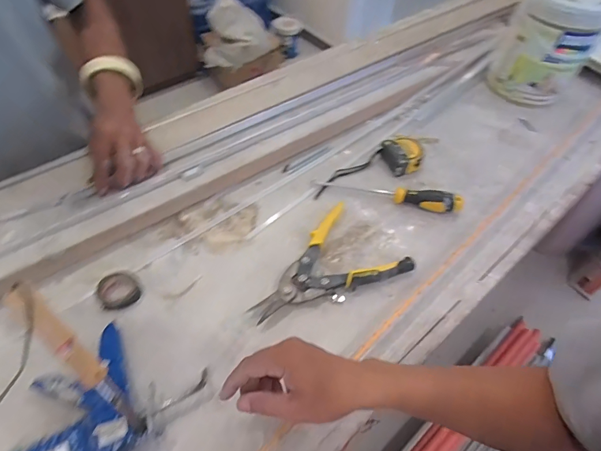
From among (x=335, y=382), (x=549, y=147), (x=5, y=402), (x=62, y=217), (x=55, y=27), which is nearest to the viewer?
(x=335, y=382)

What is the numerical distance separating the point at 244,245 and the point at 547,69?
0.683 metres

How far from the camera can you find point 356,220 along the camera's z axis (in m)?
0.613

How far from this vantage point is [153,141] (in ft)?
2.117

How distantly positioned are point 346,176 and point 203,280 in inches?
11.95

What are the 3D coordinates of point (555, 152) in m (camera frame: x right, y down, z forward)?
(0.494, -0.141, 0.736)

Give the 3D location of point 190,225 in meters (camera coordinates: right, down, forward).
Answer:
(-0.169, 0.000, 0.583)

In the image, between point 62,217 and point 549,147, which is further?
point 549,147

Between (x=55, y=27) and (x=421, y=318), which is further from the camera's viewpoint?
(x=55, y=27)

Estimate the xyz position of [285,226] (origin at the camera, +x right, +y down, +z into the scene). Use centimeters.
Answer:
(-2.3, 0.2, 59.7)

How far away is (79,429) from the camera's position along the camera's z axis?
0.372 m

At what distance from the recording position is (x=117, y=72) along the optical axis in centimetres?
61.4

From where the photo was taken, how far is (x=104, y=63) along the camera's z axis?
610 mm

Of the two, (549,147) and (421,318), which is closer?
(421,318)

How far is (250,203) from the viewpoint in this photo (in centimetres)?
62.7

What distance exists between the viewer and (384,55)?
836 mm

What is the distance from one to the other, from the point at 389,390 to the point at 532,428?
13.6cm

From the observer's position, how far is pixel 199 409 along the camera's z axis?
0.431m

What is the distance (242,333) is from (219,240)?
15.3 centimetres

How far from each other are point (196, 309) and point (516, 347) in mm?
1153

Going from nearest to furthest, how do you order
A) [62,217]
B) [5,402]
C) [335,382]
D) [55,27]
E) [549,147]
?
[335,382], [5,402], [62,217], [55,27], [549,147]

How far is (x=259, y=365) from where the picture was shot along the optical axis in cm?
36.8

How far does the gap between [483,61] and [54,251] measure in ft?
2.840
